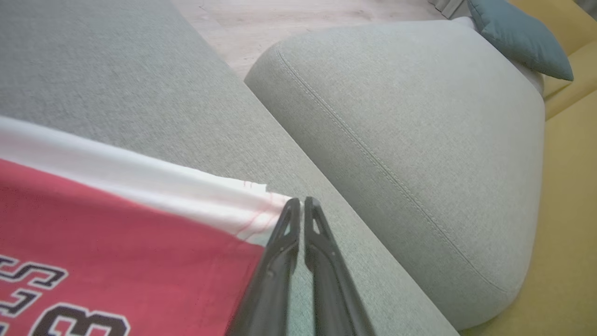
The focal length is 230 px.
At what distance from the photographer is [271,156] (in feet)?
0.68

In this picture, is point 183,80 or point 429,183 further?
point 429,183

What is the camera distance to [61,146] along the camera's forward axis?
124 millimetres

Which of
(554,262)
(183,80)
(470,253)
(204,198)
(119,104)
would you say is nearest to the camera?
(204,198)

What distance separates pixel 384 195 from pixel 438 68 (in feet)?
1.14

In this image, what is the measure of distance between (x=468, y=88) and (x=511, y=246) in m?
0.35

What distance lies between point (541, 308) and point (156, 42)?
0.57 meters

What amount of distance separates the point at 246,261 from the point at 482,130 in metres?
0.48

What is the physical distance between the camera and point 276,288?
63mm

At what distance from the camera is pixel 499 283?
0.981 feet

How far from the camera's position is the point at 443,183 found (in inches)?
12.44

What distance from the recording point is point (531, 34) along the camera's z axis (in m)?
0.94

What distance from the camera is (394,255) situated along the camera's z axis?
0.33 metres

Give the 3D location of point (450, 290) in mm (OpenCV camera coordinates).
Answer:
(209, 144, 311)

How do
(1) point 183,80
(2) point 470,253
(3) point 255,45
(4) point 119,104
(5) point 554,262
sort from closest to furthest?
(4) point 119,104 < (1) point 183,80 < (2) point 470,253 < (5) point 554,262 < (3) point 255,45

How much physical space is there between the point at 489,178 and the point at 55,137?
0.49 metres

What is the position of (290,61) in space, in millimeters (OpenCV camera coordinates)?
(-13, -194, 355)

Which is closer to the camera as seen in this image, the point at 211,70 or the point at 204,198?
the point at 204,198

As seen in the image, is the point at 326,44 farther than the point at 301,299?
Yes

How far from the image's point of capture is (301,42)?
0.38 m

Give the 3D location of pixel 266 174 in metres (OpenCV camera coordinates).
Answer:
(-0.027, -0.010, 0.191)

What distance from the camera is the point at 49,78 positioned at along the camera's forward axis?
0.15m

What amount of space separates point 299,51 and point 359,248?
31.9 centimetres
